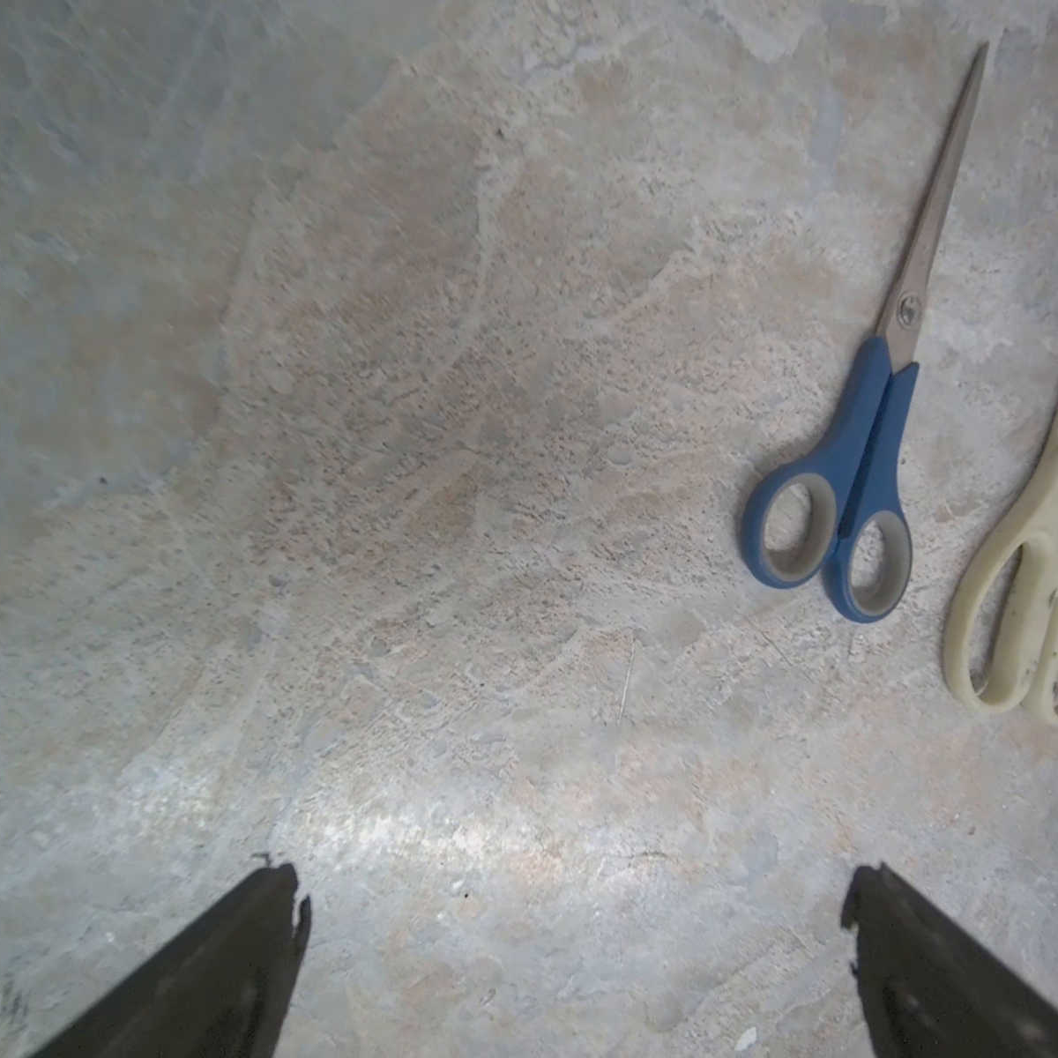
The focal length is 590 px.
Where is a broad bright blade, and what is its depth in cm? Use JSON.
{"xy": [909, 299], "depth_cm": 18.3}
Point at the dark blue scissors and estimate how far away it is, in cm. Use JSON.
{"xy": [844, 475], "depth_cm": 17.8}
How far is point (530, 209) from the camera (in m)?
0.145
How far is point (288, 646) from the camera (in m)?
0.139
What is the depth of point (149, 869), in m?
0.134
